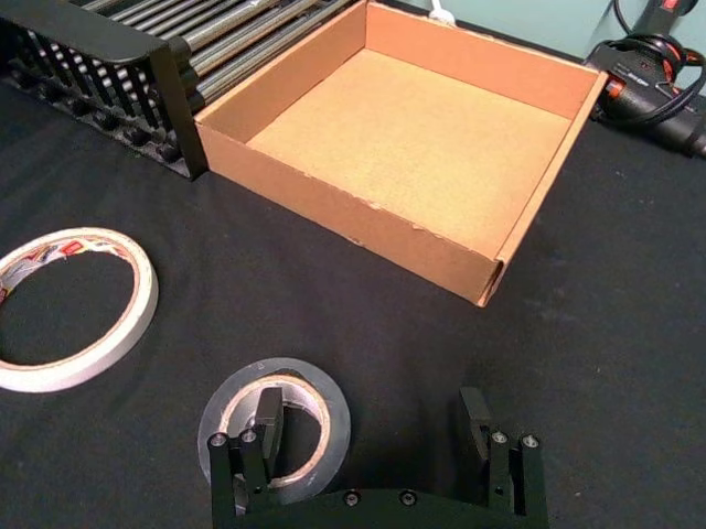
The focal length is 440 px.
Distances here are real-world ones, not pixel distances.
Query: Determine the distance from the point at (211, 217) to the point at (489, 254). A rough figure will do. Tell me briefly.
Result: Looks like 17 centimeters.
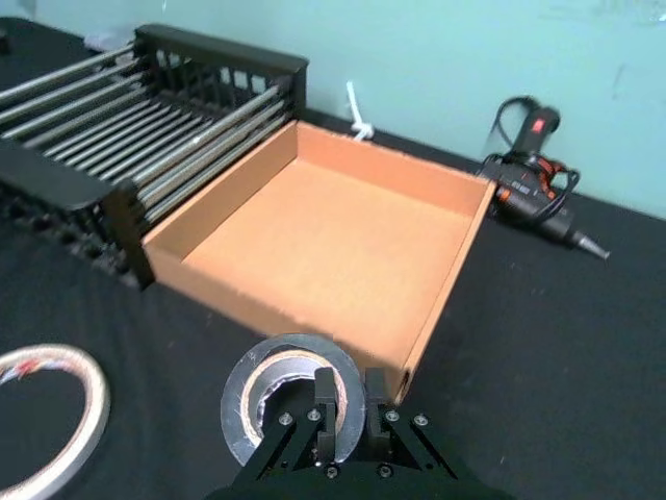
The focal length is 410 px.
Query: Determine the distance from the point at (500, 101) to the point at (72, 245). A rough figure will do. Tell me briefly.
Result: Looks like 41 centimeters.
